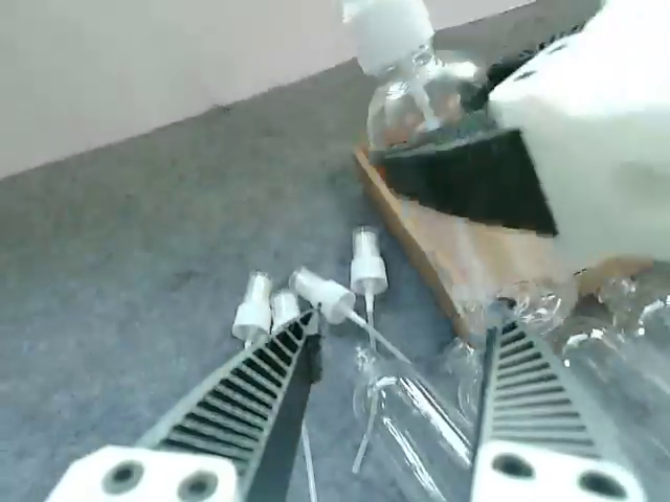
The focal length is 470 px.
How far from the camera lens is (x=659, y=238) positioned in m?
0.076

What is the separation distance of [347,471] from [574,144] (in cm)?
20.9

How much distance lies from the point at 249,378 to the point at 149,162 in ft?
1.247

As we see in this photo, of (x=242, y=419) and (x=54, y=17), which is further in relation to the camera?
(x=54, y=17)

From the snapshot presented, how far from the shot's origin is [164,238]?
370 millimetres

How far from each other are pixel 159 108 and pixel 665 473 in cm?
46.6

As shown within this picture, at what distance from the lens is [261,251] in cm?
34.1

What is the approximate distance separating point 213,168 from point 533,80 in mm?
358

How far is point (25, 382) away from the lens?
315mm

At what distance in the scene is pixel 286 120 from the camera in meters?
0.432

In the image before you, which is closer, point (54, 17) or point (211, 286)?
point (211, 286)

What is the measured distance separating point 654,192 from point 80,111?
1.584ft

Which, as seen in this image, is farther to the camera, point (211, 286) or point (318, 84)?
point (318, 84)

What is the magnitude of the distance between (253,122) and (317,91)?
2.67 inches

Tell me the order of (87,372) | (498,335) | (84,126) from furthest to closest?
(84,126) → (87,372) → (498,335)

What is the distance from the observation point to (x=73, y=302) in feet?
1.144

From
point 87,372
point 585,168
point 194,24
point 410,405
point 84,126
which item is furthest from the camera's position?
point 84,126

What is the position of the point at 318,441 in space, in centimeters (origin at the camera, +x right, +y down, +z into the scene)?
(-0.8, 10.2, 25.1)

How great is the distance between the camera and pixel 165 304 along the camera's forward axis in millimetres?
330

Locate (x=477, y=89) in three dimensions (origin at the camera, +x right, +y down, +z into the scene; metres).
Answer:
(0.047, -0.053, 0.156)

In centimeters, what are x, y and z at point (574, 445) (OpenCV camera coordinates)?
(4.0, 3.3, 7.9)

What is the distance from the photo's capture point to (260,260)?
0.336m

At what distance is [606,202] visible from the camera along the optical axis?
8.0 cm
